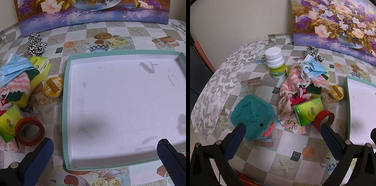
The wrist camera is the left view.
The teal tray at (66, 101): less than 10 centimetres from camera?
nope
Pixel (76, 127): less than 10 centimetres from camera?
nope
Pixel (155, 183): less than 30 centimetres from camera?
yep
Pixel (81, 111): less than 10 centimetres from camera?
nope
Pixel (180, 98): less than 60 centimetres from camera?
yep
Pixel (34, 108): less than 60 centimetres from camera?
yep
